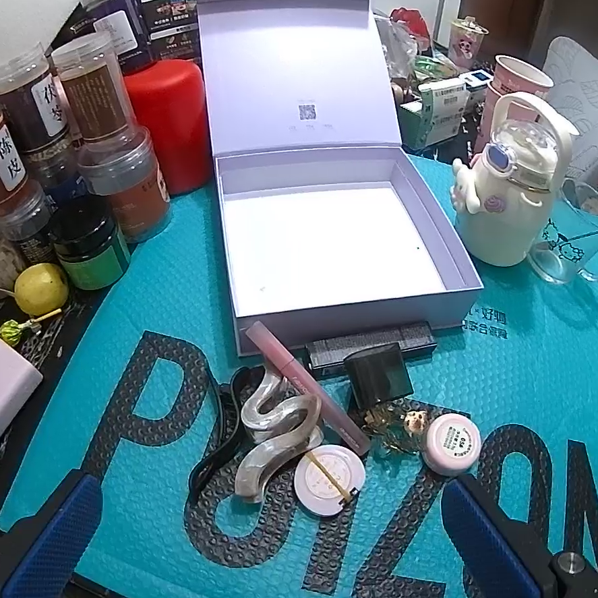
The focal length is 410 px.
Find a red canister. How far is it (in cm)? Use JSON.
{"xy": [166, 94], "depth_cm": 35.8}
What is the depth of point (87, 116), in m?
0.32
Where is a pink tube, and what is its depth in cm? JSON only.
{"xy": [275, 352], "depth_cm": 31.2}
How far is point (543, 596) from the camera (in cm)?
5.5
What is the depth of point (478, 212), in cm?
36.5
